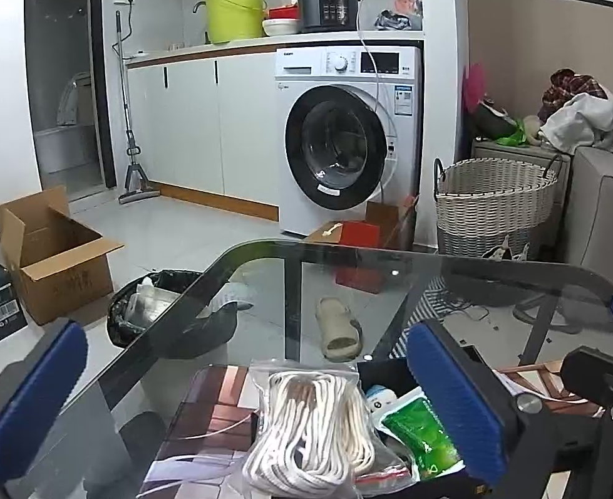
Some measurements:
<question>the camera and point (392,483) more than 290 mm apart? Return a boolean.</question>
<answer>false</answer>
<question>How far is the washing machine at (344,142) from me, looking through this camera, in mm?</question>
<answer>1458 mm</answer>
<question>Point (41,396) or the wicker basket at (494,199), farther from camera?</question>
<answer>the wicker basket at (494,199)</answer>
